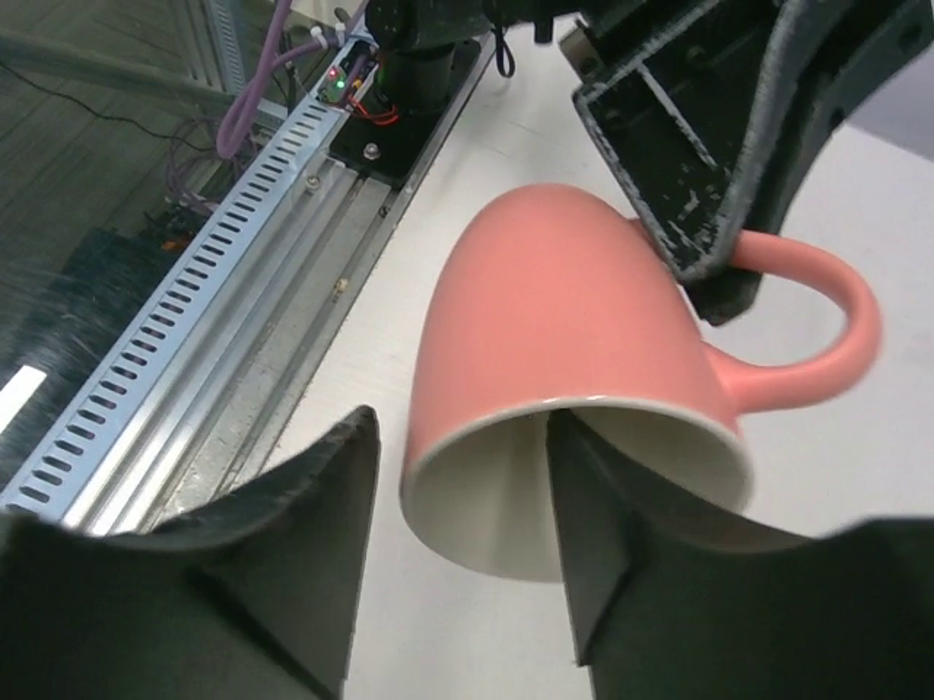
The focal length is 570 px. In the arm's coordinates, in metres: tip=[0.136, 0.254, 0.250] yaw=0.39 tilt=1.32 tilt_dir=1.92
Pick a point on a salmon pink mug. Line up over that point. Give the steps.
Salmon pink mug: pixel (559, 312)
Going straight down, the gripper lands at: (463, 421)
Offset right in the image ~ 0.014 m
Offset up in the image ~ 0.013 m
Image right, in the arm's axes = (cos(yaw), sin(yaw)) = (cos(0.39), sin(0.39)) = (0.925, 0.380)
Image up, in the arm's axes = (-sin(yaw), cos(yaw)) = (-0.380, 0.925)
Move = offset right * image right + offset up * image up = 0.014 * (0.925, 0.380) + 0.013 * (-0.380, 0.925) = (0.008, 0.017) m
New position = tip + move = (0.136, 0.254) + (0.008, 0.017) = (0.144, 0.271) m
Length of the move = sqrt(0.008**2 + 0.017**2) = 0.019 m
Already lined up (within 0.02 m)? 0.019 < 0.02, so yes
